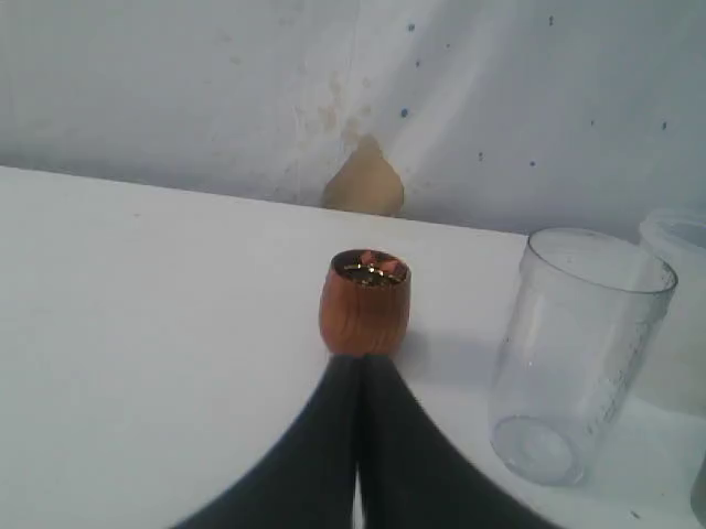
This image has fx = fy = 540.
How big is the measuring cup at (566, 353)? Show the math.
True size ≈ 16.9 cm
Edges: (519, 475), (612, 236)
Size in pixels = √((612 - 519)² + (475 - 236)²) = 256 px
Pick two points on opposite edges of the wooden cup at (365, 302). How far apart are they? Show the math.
True size ≈ 7.6 cm
Edges: (319, 300), (410, 305)
Size in pixels = √((410 - 319)² + (305 - 300)²) = 91 px
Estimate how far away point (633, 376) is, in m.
0.310
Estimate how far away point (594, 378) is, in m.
0.307
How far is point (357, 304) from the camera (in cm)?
41.0
